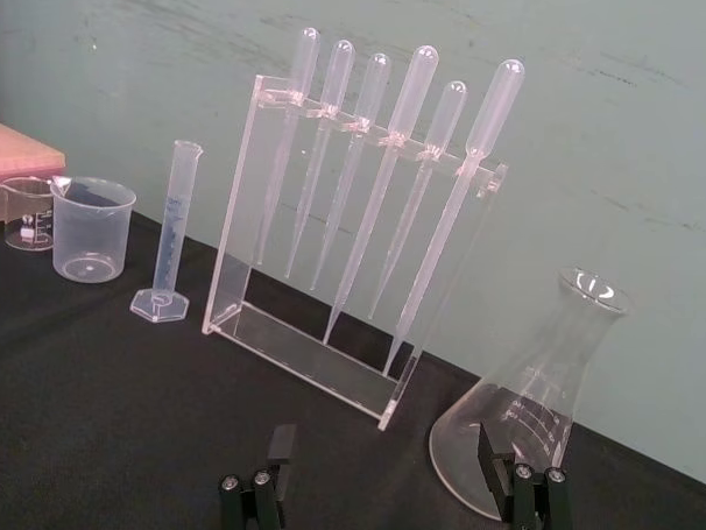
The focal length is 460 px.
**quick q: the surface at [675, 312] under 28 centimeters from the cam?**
nope

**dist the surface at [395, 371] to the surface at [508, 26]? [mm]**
427

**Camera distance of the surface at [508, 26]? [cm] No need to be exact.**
54

